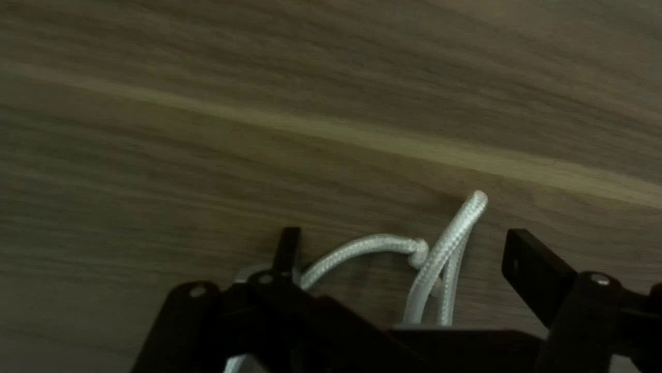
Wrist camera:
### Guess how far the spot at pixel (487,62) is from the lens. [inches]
5.8 inches

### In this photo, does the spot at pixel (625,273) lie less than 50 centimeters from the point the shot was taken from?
Yes

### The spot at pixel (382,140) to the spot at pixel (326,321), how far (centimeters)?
8.3 centimeters

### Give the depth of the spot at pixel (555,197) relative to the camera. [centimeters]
17.6 centimeters

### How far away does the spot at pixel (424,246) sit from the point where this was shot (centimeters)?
17.2 centimeters

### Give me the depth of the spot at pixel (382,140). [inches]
6.0 inches

